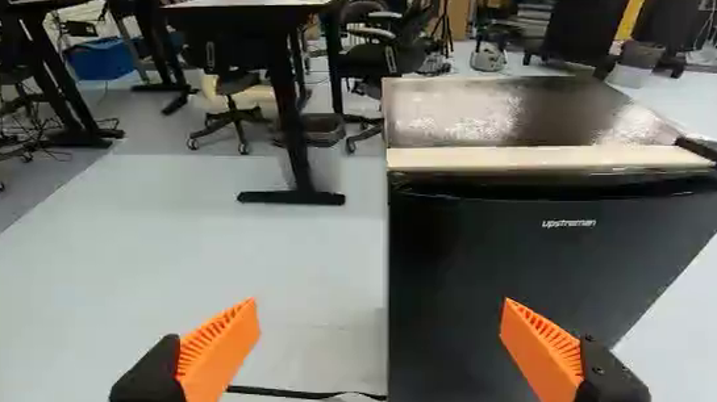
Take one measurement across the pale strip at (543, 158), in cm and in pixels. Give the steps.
True size ≈ 42.1 cm
Opposite edges: (387, 161), (701, 156)
Size in pixels = √((701 - 387)² + (161 - 156)²) = 314 px
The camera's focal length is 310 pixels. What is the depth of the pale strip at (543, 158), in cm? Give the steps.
Distance = focal length · true size / size in pixels = 310 · 42.1 / 314 = 41.6 cm
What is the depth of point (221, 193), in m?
1.720
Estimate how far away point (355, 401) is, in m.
0.920
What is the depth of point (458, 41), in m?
4.505
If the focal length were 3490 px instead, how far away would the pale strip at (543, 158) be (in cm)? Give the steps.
Distance = focal length · true size / size in pixels = 3490 · 42.1 / 314 = 467.9 cm
